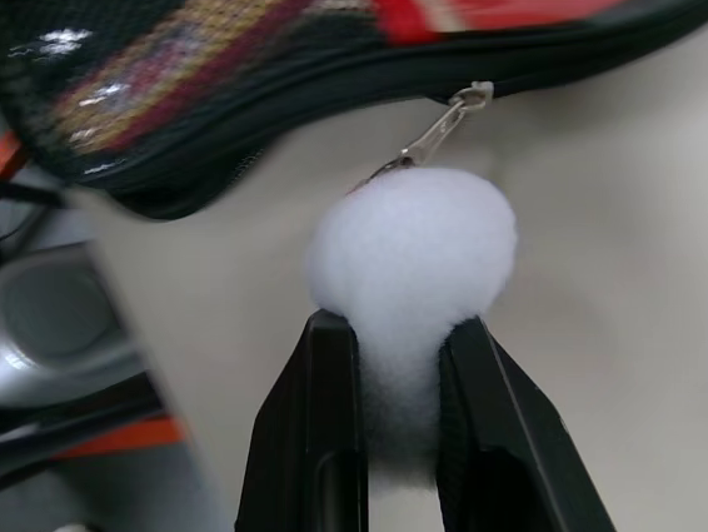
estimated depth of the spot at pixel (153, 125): 145 mm
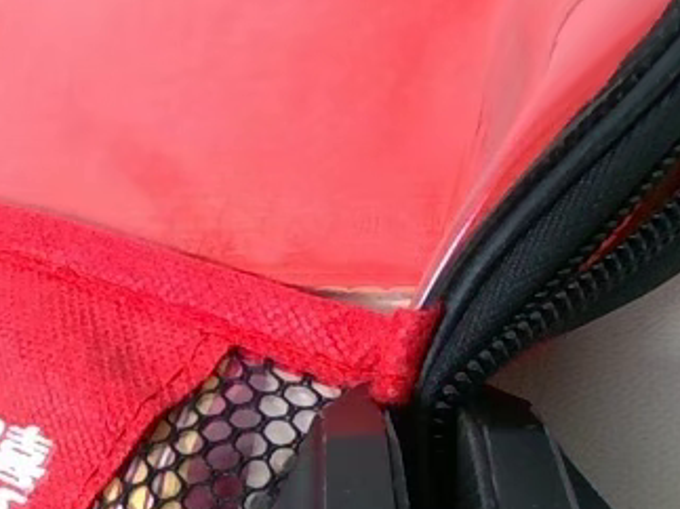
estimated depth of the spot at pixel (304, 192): 117 mm
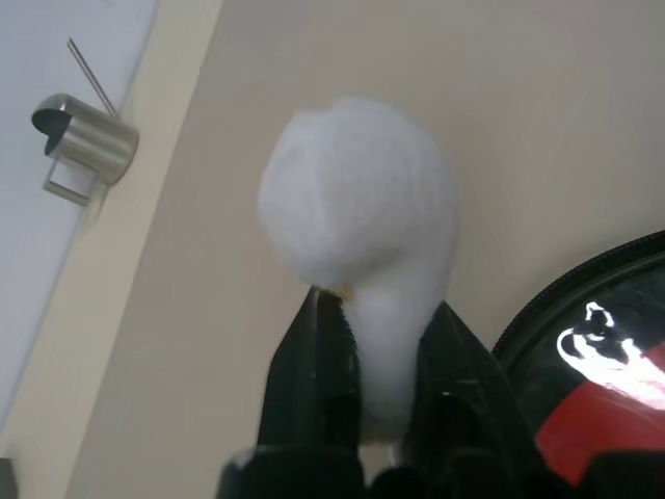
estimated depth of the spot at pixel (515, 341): 137 mm
